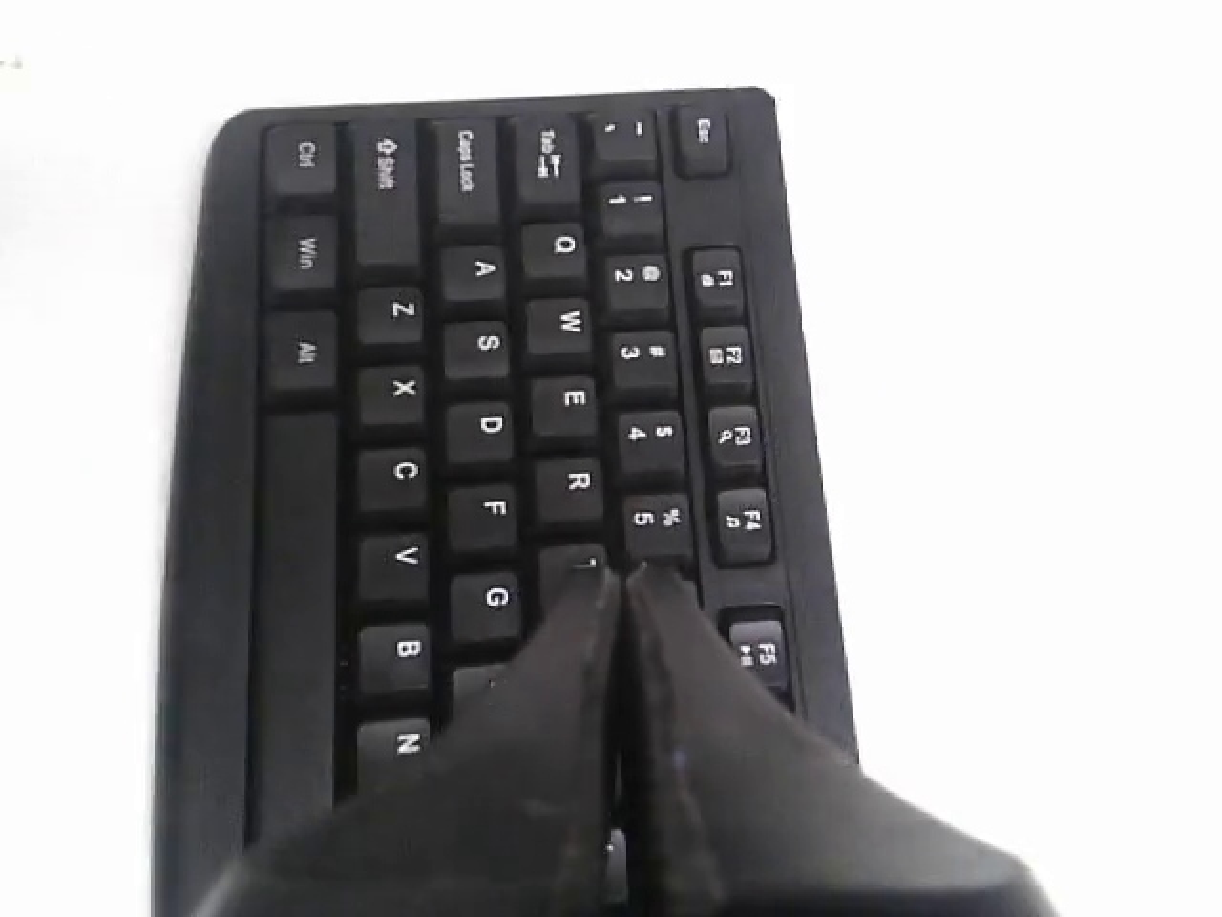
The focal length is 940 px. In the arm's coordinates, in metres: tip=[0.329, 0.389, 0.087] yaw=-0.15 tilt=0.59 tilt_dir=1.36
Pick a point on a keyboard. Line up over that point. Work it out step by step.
Keyboard: pixel (493, 358)
Where the gripper would land: (588, 667)
Offset right in the image ~ -0.024 m
Offset up in the image ~ 0.066 m
Image right, in the arm's axes = (cos(yaw), sin(yaw)) = (cos(-0.15), sin(-0.15)) = (0.989, -0.149)
Image up, in the arm's axes = (-sin(yaw), cos(yaw)) = (0.149, 0.989)
Move = offset right * image right + offset up * image up = -0.024 * (0.989, -0.149) + 0.066 * (0.149, 0.989) = (-0.014, 0.069) m
Goal = tip + move = (0.329, 0.389) + (-0.014, 0.069) = (0.315, 0.458) m
Length of the move = sqrt((-0.014)**2 + 0.069**2) = 0.070 m
Lined up before moving (within 0.02 m)? 0.070 >= 0.02, so no
